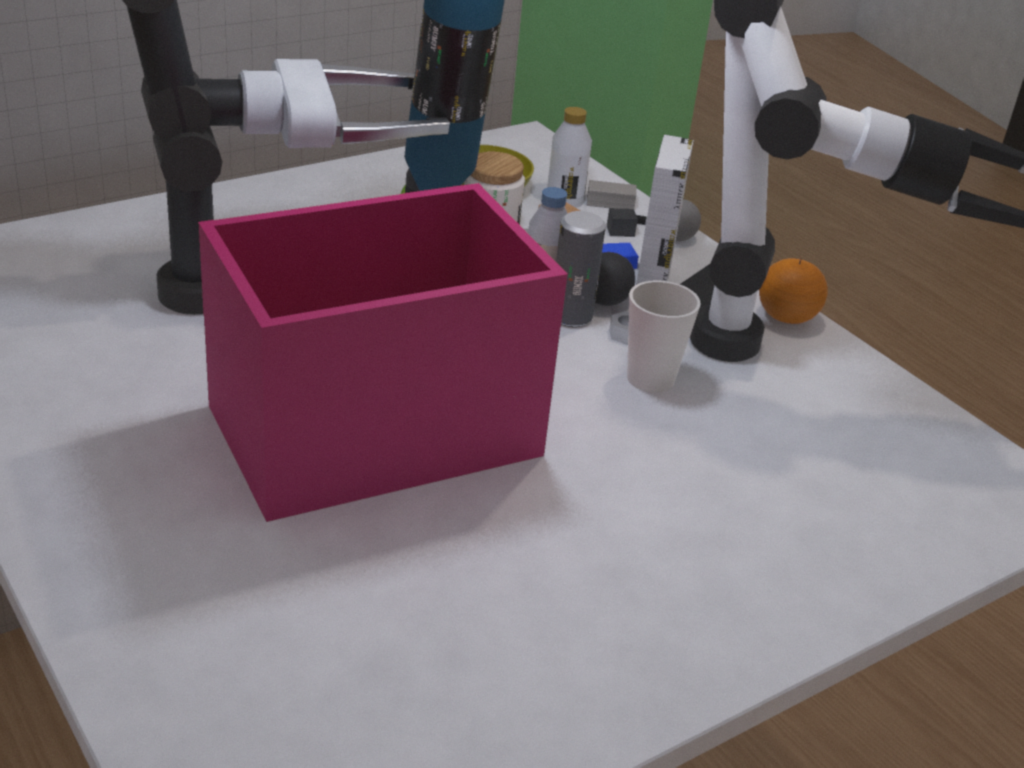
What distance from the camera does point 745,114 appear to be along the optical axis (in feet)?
4.620

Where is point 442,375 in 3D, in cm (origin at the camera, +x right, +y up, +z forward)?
(-6.6, 0.8, 125.4)

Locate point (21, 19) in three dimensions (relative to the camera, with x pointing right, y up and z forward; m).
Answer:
(-0.613, 0.455, 1.646)

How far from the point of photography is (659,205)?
5.196 feet

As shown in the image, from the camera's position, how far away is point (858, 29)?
4933 millimetres

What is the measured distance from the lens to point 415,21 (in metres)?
1.972

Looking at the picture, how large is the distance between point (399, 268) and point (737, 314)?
0.410m

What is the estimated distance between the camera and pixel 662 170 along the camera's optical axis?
1558 millimetres

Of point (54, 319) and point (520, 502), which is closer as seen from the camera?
point (520, 502)

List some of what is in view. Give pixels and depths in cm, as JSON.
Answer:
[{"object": "block", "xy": [622, 222], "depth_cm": 178.3}, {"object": "ball", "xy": [614, 279], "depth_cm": 159.8}]

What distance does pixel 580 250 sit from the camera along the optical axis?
152.9 centimetres

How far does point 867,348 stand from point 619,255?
0.324 m

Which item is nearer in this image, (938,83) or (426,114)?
(426,114)

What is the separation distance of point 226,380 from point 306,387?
0.144 metres

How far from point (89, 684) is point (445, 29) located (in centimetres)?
77.6

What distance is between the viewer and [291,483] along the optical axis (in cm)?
124.4

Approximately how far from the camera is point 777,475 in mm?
1387

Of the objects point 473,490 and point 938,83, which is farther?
point 938,83
